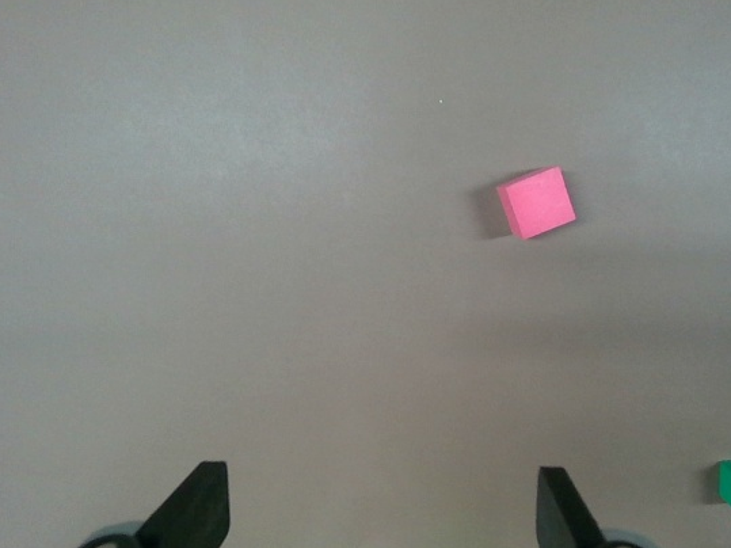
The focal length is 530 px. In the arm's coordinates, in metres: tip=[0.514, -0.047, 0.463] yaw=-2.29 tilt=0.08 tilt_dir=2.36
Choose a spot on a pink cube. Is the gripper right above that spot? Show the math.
Pink cube: pixel (537, 204)
Going straight down, the gripper lands at: (409, 281)
Error right in the image ≈ 0.137 m
Error up in the image ≈ 0.088 m
Image right, in the arm's axes = (cos(yaw), sin(yaw)) = (cos(-2.29), sin(-2.29)) = (-0.659, -0.752)
Image up, in the arm's axes = (-sin(yaw), cos(yaw)) = (0.752, -0.659)
Move = error right * image right + error up * image up = 0.137 * (-0.659, -0.752) + 0.088 * (0.752, -0.659) = (-0.024, -0.161) m
Target = tip + move = (0.514, -0.047) + (-0.024, -0.161) = (0.490, -0.208) m
Length of the move = sqrt((-0.024)^2 + (-0.161)^2) = 0.163 m
Lined up (within 0.02 m)? 0.163 >= 0.02, so no
